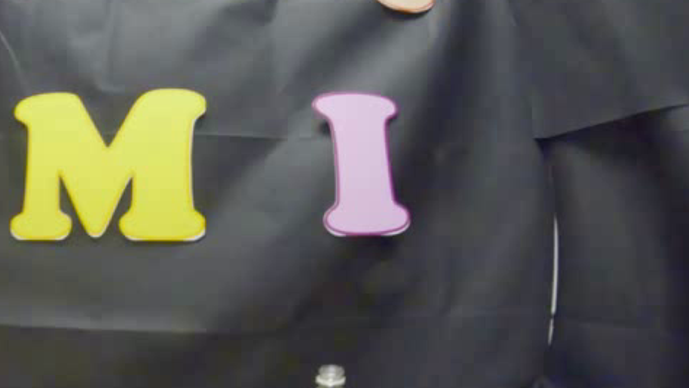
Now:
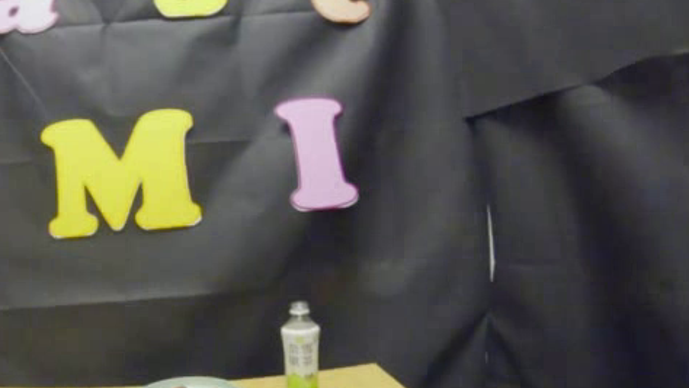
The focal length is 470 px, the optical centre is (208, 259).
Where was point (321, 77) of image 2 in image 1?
[373, 72]
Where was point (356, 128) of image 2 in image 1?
[411, 138]
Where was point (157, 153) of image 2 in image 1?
[156, 143]
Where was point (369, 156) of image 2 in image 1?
[424, 174]
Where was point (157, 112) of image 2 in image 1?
[162, 92]
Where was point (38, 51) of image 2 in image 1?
[29, 12]
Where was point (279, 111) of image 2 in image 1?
[319, 105]
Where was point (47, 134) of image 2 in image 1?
[22, 108]
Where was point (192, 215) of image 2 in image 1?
[193, 227]
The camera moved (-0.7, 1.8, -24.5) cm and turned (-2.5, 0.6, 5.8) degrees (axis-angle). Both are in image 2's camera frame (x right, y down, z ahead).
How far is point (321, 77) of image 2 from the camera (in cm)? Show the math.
In image 1: (373, 72)
Lens distortion: too large to triangulate
Estimated depth ≈ 102.5 cm
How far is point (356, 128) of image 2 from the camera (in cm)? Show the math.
In image 1: (411, 138)
Lens distortion: too large to triangulate
Estimated depth ≈ 101.5 cm
